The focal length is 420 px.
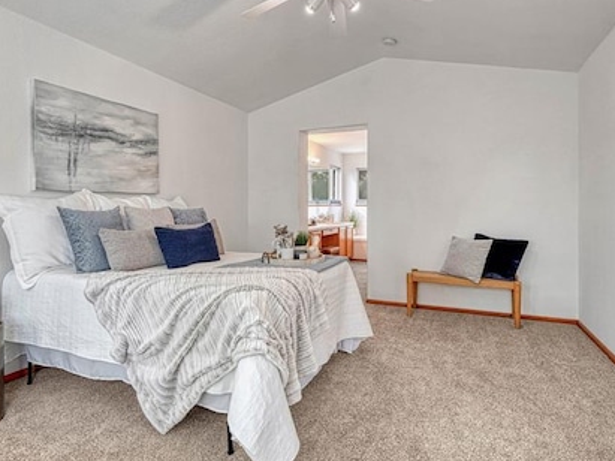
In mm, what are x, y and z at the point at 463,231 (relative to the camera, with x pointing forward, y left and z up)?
(4585, -1583, 4)

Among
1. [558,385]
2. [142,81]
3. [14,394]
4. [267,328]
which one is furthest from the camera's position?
[142,81]

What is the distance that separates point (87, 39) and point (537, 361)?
4028mm

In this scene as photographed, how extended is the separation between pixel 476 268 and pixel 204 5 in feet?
10.6

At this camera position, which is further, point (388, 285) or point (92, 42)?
point (388, 285)

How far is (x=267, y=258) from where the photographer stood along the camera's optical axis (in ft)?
9.96

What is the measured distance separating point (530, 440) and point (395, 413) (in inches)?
23.8

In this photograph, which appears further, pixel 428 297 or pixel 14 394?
pixel 428 297

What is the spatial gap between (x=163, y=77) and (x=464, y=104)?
10.0 feet

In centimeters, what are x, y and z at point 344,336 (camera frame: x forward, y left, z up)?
(300, -24, -72)

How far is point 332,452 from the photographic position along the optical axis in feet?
6.38

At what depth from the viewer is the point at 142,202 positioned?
11.2ft

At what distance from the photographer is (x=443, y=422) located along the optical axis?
89.2 inches

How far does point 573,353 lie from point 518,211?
1.50m

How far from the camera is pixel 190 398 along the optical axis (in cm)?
192

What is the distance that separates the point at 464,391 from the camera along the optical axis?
2.66 meters

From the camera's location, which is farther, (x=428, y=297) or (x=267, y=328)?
(x=428, y=297)

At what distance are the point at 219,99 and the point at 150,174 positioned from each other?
59.3 inches

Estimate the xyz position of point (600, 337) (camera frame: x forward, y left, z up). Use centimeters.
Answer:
(356, -223, -81)

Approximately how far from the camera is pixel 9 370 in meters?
2.55

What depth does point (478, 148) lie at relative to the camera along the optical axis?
451 cm

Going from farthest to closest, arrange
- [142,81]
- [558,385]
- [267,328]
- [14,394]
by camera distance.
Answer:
[142,81] → [558,385] → [14,394] → [267,328]

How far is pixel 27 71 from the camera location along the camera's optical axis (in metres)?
2.60
